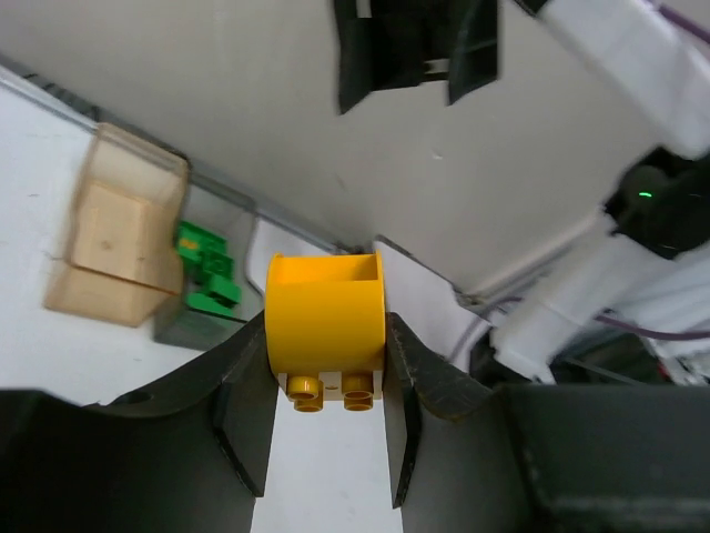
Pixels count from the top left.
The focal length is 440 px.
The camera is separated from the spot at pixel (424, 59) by 30.8 cm.
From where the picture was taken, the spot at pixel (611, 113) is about 62.9 cm away.
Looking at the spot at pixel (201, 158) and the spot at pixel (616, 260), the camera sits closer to the spot at pixel (616, 260).
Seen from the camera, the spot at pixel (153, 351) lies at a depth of 36.7 cm.
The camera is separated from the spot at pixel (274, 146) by 60.0 cm.
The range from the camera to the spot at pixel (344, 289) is 11.6 cm.
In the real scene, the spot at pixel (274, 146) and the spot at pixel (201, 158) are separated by 10.3 cm, point to point.
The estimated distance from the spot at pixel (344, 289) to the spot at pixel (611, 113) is 68.3 cm.
